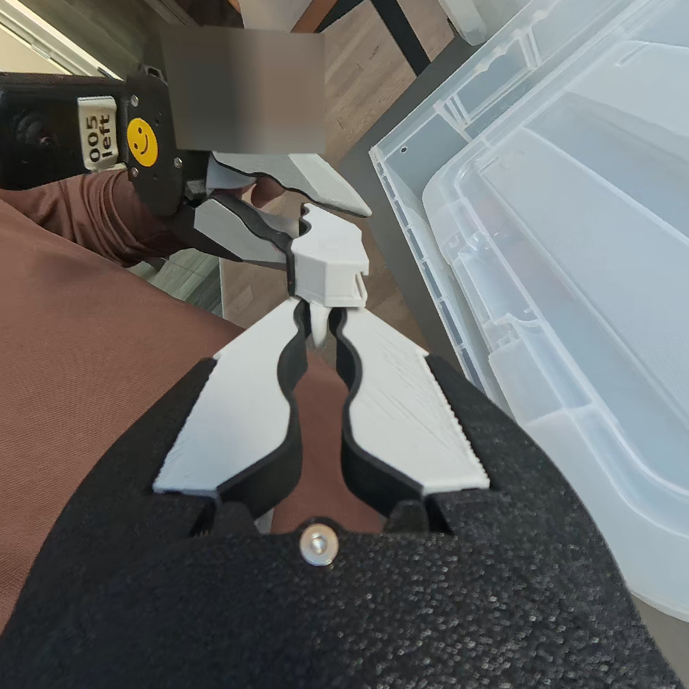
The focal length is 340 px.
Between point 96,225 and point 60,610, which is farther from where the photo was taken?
point 96,225

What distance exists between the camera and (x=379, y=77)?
201.2 centimetres

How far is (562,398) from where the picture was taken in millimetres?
193

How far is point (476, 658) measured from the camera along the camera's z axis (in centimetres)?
4.5

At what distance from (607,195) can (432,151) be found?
20.6 centimetres

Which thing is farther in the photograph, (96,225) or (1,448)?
(96,225)

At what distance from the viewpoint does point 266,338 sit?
0.335 feet

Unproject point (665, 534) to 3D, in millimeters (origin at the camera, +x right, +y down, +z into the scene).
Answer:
(123, 72, 147)

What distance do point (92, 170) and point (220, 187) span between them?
0.237ft

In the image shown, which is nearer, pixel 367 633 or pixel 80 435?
pixel 367 633

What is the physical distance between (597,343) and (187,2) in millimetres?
6877

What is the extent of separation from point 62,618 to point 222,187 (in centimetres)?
20.9

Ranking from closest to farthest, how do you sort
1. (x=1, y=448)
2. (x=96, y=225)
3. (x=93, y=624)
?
1. (x=93, y=624)
2. (x=1, y=448)
3. (x=96, y=225)

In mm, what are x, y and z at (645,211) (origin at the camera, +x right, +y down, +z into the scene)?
(184, -84, 221)

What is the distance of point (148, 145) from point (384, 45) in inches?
103.04

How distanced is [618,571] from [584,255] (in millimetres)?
229

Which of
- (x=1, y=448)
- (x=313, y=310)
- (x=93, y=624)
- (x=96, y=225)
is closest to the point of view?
(x=93, y=624)

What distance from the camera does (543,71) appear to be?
342mm

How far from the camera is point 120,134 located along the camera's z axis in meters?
0.192

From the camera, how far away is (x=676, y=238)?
203 millimetres

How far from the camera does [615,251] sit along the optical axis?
0.222 metres

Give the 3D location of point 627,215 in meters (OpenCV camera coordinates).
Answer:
(0.179, -0.084, 0.228)

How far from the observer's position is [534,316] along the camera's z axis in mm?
237
